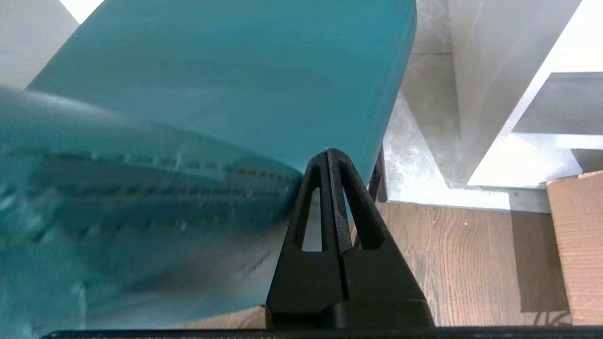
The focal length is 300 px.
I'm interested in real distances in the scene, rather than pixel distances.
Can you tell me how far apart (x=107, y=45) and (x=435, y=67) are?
100.2cm

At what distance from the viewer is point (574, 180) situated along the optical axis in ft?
1.985

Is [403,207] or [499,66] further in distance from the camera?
[403,207]

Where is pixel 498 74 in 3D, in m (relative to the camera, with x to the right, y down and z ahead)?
(0.374, -0.189, 0.579)

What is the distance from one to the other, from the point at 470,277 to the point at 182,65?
735mm

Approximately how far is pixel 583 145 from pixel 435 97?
0.403m

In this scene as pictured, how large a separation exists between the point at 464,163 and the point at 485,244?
0.750ft

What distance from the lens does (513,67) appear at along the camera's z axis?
51.1 centimetres

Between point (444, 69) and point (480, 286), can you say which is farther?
point (444, 69)

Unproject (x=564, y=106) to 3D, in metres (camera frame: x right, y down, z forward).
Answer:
(0.646, -0.164, 0.747)

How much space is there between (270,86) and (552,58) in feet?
1.301

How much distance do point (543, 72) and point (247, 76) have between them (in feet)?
1.363

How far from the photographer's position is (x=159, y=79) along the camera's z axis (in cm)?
28.9

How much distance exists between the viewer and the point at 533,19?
0.453 m

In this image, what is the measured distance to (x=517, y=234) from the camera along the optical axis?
0.730 meters

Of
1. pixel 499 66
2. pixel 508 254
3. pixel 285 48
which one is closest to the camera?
pixel 285 48

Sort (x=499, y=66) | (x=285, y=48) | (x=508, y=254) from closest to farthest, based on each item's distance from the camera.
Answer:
(x=285, y=48), (x=499, y=66), (x=508, y=254)

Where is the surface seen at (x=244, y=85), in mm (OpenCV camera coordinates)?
(-52, -76, 266)

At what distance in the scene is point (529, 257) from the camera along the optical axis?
0.701m

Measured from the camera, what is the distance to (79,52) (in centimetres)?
32.9

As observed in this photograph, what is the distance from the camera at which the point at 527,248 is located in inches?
27.99

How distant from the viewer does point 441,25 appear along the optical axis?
1136mm

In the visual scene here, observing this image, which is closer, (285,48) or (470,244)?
(285,48)
